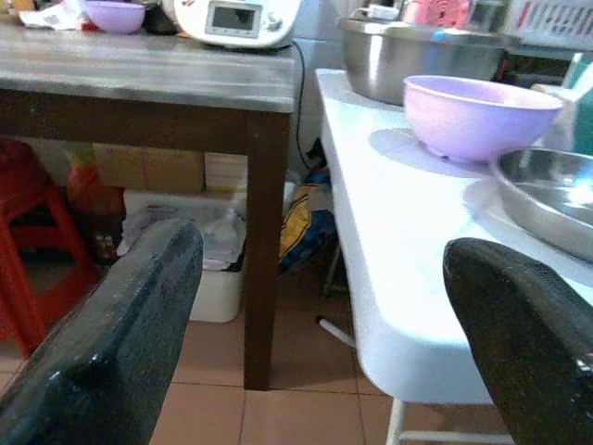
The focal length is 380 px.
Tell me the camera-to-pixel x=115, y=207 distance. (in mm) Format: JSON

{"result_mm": 1153}

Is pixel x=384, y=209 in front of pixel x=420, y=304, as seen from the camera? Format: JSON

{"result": false}

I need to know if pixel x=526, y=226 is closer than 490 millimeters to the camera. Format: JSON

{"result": true}

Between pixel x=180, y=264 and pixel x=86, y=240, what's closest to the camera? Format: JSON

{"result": "pixel x=180, y=264"}

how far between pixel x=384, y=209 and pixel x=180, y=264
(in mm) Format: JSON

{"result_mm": 210}

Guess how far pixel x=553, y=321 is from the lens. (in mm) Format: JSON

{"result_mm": 63}

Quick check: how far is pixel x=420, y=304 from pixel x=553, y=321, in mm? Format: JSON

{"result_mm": 125}

